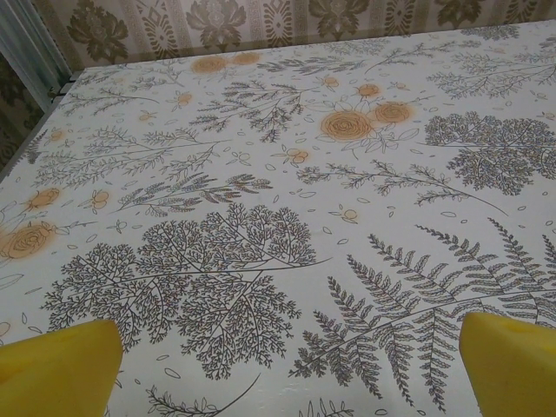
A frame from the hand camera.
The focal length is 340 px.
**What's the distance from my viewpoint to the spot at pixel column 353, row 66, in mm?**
334 millimeters

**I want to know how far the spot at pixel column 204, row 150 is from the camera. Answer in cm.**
26.8 centimeters

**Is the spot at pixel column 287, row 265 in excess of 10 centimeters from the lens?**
yes

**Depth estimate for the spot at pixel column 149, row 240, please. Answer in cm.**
21.4 centimeters

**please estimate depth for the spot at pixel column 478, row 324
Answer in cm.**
8.5 centimeters

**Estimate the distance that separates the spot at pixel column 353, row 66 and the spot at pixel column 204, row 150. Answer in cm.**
17.6 centimeters

